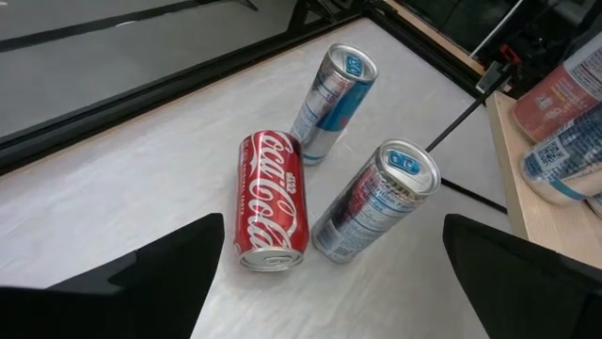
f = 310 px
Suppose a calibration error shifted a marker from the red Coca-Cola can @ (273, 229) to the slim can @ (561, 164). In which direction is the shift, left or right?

right

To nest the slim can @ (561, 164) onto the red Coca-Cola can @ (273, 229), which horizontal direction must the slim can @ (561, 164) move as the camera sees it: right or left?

left

